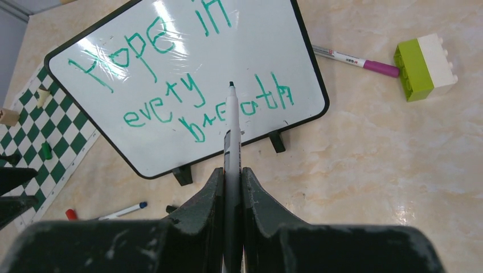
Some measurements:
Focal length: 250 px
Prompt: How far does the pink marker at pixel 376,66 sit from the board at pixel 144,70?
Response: The distance separating the board at pixel 144,70 and the pink marker at pixel 376,66 is roughly 28.9 centimeters.

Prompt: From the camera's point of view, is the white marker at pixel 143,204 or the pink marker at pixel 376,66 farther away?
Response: Between the pink marker at pixel 376,66 and the white marker at pixel 143,204, the more distant from the lens is the white marker.

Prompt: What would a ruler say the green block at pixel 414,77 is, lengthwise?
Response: Based on the photo, the length of the green block at pixel 414,77 is estimated at 7.0 centimeters.

